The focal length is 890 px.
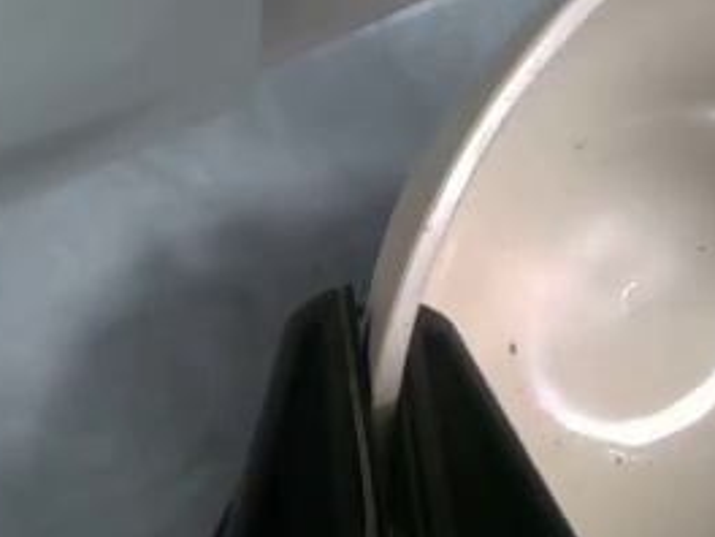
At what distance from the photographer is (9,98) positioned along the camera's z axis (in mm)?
354

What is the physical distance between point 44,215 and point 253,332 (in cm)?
17.4

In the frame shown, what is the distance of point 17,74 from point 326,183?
0.353 metres

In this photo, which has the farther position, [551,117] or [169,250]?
[169,250]

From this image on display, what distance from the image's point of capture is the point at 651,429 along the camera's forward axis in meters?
0.166

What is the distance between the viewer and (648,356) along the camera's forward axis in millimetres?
166

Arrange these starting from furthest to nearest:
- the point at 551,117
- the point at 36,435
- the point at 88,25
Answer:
the point at 36,435 > the point at 88,25 > the point at 551,117

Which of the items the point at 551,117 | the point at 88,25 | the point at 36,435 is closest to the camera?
the point at 551,117

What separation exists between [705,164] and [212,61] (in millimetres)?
315

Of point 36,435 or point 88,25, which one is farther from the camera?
point 36,435

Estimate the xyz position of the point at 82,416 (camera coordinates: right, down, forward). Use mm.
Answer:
(-210, 112, 648)

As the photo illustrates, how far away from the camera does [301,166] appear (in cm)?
66.6

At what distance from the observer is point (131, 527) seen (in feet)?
2.169

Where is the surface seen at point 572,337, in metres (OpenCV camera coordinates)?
(0.038, 0.013, 0.161)

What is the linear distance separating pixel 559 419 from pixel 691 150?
5.2cm

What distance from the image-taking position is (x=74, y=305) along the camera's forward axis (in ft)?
2.100

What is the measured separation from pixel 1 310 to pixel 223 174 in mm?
191

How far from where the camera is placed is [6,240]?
624 mm

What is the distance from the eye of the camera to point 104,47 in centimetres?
35.2

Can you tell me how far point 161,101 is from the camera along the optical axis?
465 mm

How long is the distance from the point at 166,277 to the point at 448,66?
0.261m

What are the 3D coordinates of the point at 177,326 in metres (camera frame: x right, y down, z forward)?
(-0.138, 0.044, 0.657)
